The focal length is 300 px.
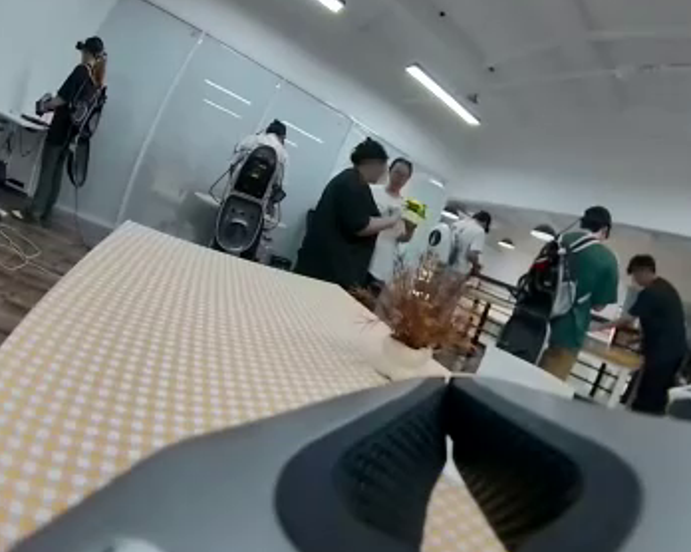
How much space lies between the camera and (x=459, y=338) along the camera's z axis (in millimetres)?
516

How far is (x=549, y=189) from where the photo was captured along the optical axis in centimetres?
329.1

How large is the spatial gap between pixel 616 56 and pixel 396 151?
3228 millimetres

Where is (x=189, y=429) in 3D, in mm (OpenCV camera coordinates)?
(-173, 165, 315)

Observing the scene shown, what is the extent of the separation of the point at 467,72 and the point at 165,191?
158.60 inches

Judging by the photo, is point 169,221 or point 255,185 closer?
point 255,185

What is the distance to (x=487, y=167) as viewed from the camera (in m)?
4.237

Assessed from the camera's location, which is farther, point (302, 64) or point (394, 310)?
point (302, 64)

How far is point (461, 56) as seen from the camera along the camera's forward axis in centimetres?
296.7

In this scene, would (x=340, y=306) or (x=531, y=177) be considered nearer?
(x=340, y=306)

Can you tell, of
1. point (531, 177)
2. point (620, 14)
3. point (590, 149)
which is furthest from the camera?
point (531, 177)

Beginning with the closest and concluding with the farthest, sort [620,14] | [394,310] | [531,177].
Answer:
1. [394,310]
2. [620,14]
3. [531,177]

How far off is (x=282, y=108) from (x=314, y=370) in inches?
143.52

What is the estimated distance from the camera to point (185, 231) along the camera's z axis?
3406mm

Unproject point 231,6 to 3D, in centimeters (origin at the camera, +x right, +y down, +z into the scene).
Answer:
(-153.8, -293.2, 269.9)

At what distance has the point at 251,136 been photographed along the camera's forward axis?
241.3 centimetres

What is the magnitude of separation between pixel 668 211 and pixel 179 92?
5594 mm

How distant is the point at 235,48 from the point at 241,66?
0.220m

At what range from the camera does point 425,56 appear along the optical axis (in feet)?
10.849

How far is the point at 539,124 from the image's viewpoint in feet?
11.498

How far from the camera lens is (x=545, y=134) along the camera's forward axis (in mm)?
3416

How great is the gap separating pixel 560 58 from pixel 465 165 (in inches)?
97.63

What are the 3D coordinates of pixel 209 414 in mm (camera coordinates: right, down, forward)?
(-164, 161, 351)
